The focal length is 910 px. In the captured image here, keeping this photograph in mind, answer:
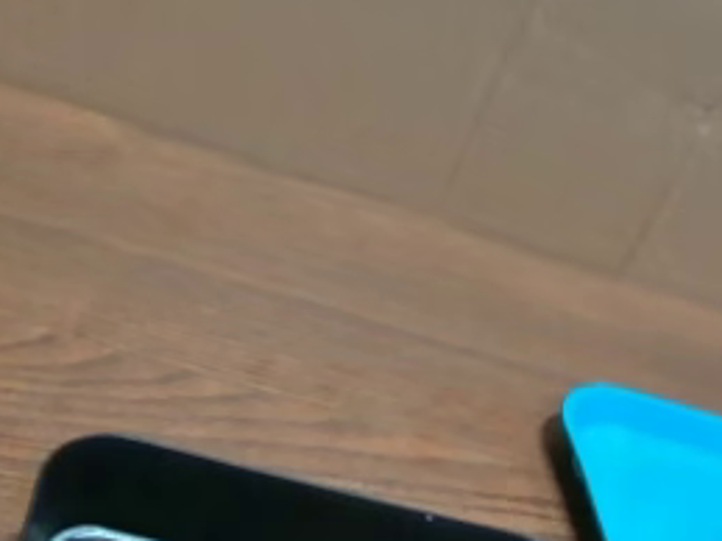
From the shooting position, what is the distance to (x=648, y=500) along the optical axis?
443 mm

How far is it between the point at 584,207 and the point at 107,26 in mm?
342

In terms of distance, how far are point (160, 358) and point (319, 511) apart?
4.95 inches

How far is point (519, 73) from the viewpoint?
0.596 metres

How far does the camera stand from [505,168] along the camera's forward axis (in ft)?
2.057

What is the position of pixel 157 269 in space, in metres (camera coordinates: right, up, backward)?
(-0.105, 0.001, -0.454)

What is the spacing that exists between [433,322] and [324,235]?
0.088m

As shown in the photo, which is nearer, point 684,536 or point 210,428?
point 210,428

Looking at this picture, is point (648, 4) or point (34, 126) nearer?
point (34, 126)

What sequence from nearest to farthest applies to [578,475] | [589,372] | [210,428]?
[210,428] < [578,475] < [589,372]

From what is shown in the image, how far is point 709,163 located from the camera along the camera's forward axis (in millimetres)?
639

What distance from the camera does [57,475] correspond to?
27.3 centimetres

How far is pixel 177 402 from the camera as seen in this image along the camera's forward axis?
1.228 ft

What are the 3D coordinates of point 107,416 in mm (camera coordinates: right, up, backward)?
(-101, -58, -349)

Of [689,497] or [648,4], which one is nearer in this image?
[689,497]

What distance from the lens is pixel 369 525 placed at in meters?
0.307

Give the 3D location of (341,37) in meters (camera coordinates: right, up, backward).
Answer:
(-0.014, 0.147, -0.573)

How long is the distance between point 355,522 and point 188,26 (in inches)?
14.32

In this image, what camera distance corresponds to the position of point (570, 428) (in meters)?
0.449

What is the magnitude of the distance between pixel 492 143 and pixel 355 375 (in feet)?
0.781

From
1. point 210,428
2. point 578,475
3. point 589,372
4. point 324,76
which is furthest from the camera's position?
point 324,76

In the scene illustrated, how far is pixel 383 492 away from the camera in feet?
1.240

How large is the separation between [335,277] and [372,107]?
137 millimetres
